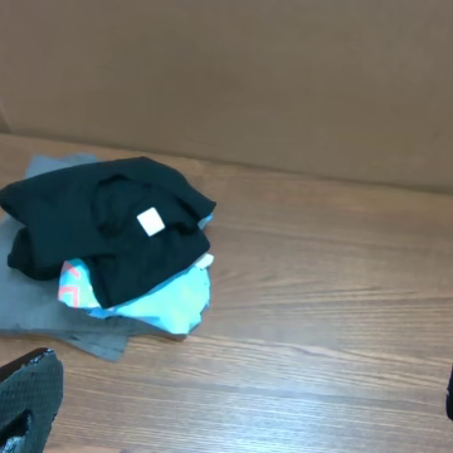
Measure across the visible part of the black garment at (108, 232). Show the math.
Actual size ≈ 27.6 cm
Edge pixels: (11, 253), (210, 212)
Apparent size = sqrt((210 - 11)^2 + (253 - 212)^2) = 203 px
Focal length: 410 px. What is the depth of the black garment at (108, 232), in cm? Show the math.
Depth = focal length * actual size / apparent size = 410 * 27.6 / 203 = 55.7 cm
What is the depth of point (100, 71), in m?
0.681
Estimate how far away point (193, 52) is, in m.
0.634
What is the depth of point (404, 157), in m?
0.809
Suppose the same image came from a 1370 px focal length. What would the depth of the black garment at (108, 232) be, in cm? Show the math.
Depth = focal length * actual size / apparent size = 1370 * 27.6 / 203 = 186.3 cm
